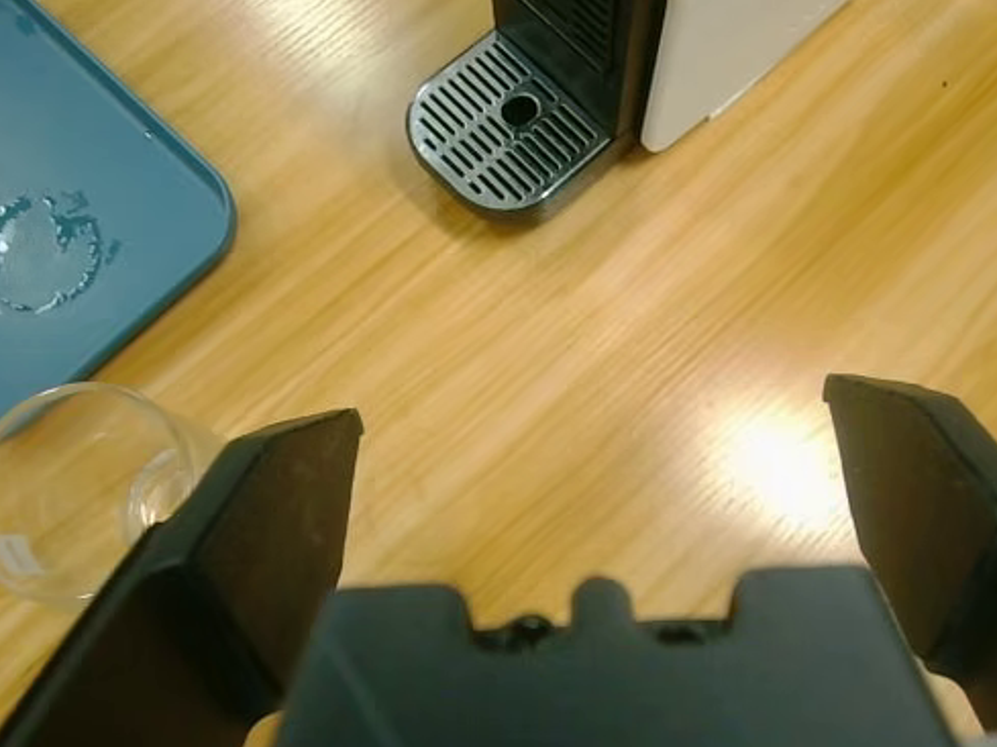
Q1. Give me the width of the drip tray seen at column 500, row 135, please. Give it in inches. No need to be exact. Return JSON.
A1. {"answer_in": 3}

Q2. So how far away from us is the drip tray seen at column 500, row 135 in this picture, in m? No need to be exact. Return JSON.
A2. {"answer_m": 0.29}

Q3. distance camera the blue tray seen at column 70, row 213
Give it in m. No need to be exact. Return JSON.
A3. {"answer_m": 0.29}

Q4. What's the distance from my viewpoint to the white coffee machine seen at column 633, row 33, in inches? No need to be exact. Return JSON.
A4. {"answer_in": 9}

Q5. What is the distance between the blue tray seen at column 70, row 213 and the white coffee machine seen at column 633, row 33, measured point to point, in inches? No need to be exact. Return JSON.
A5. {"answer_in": 11}

